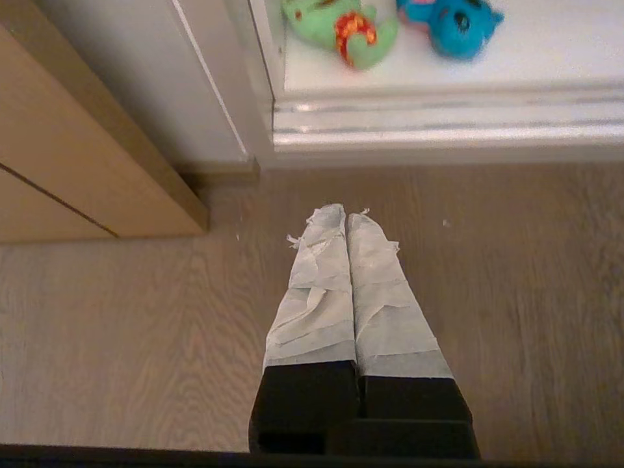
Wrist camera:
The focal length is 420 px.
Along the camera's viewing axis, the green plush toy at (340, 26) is 681 mm out.
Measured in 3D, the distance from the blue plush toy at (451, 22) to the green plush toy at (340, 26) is 171 mm.
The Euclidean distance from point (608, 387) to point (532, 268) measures 200 mm.
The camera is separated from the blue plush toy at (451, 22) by 653 mm.
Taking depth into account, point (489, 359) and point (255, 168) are 490 mm apart.
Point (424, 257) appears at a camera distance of 706 mm.
